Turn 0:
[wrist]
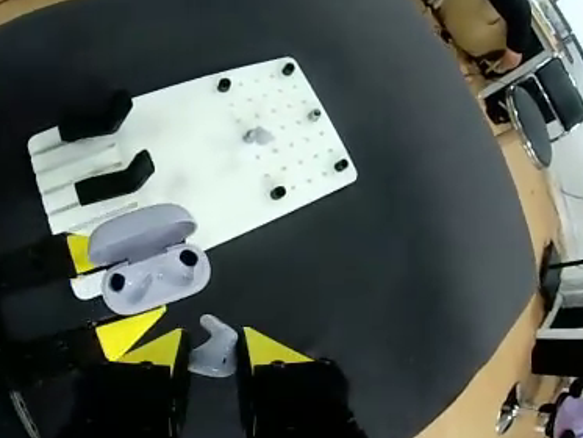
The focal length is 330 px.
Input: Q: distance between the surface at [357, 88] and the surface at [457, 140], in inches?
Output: around 7.5 inches
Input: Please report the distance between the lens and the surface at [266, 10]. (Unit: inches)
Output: around 14.3 inches
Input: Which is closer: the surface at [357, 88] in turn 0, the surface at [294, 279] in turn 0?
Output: the surface at [294, 279] in turn 0
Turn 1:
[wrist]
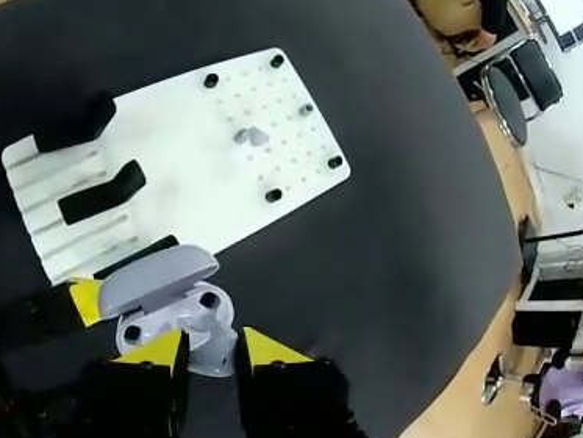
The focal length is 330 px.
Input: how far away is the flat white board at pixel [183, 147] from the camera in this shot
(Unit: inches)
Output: around 10.4 inches
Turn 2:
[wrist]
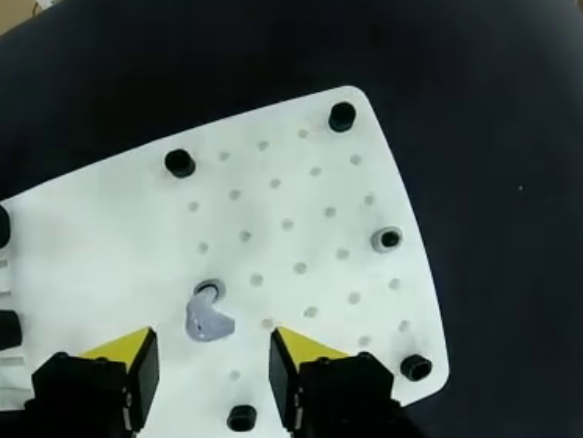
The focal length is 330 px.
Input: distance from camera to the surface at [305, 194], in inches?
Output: around 5.9 inches
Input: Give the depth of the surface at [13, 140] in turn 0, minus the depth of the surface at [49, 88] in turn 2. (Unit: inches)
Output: 2.2 inches
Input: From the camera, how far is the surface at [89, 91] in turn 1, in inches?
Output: around 9.3 inches
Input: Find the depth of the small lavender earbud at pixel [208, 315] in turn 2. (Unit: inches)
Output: around 4.4 inches
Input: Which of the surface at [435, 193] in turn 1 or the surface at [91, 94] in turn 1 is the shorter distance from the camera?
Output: the surface at [91, 94] in turn 1
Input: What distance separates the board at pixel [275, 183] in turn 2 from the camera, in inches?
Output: around 5.9 inches
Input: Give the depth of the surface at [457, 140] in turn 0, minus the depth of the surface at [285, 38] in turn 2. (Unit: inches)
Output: 11.1 inches
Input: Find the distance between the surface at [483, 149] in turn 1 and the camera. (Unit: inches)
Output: around 20.6 inches
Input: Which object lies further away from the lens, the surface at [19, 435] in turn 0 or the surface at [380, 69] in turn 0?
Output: the surface at [380, 69] in turn 0
